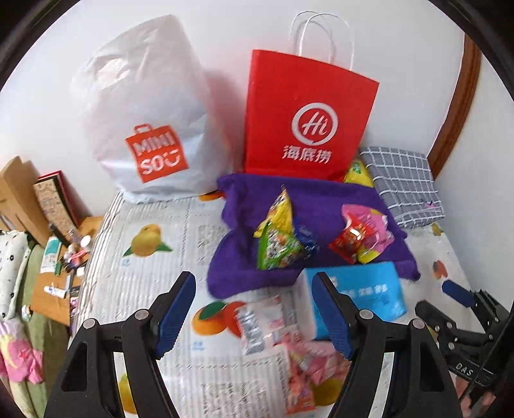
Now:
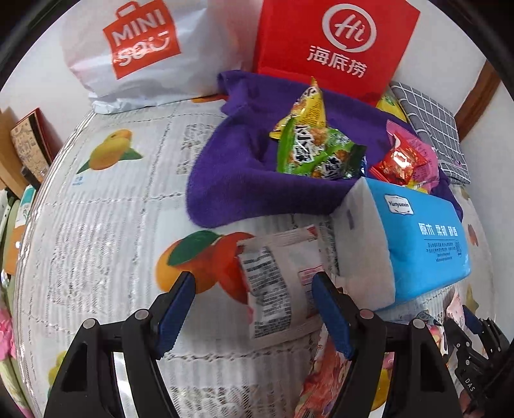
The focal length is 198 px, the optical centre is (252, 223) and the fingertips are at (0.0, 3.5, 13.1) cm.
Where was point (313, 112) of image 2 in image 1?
[283, 215]
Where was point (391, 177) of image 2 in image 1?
[343, 250]
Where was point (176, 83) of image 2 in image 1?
[186, 186]
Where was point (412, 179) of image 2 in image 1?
[362, 247]
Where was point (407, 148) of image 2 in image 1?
[356, 226]
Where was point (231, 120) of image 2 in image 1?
[227, 236]
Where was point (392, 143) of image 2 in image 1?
[345, 223]
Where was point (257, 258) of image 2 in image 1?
[246, 315]
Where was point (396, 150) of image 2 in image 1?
[347, 229]
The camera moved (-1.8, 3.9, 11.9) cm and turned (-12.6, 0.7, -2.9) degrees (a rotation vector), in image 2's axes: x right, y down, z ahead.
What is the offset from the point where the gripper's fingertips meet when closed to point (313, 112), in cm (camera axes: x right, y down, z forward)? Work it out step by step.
In image 1: (283, 215)
Lens distortion: too large to triangulate
Depth ≈ 17.1 cm
Right of the camera ≈ 6.2 cm
Down from the camera ≈ -11.3 cm
From the fingertips = (right, down, depth) - fingertips = (6.2, -11.3, 17.1) - (0.0, 3.5, 13.1) = (6.2, -14.8, 4.0) cm
Would the fingertips close on that exact spot? no
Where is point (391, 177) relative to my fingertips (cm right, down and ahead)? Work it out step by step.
In image 1: (343, 250)
Lens distortion: too large to triangulate
Depth ≈ 19.0 cm
Right of the camera ≈ 16.7 cm
Down from the camera ≈ -5.6 cm
From the fingertips = (right, down, depth) - fingertips = (16.7, -5.6, 19.0) - (0.0, 3.5, 13.1) = (16.7, -9.1, 5.9) cm
Would the fingertips close on that exact spot? no
